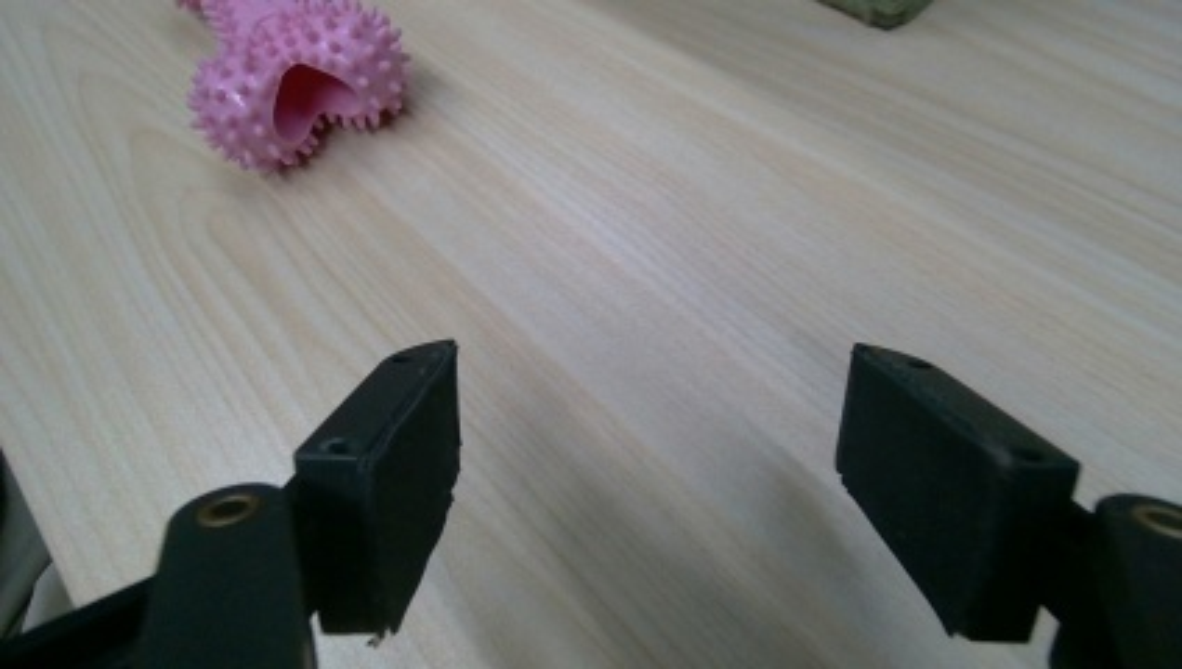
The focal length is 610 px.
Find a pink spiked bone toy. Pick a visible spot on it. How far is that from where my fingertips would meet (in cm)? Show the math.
Where the fingertips would meet: at (638, 369), depth ≈ 11.2 cm
Pink spiked bone toy: at (305, 68), depth ≈ 16.2 cm
Ahead = object depth − fingertip depth = 16.2 − 11.2 = 5.0 cm
Right of the fingertips ≈ -8.5 cm
Down from the fingertips ≈ -7.8 cm
Total distance = √(ahead² + right² + down²) = √(5.0² + (-8.5)² + (-7.8)²) = 12.6 cm
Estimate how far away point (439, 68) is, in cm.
18.4
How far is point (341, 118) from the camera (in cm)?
17.1
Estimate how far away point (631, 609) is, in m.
0.11
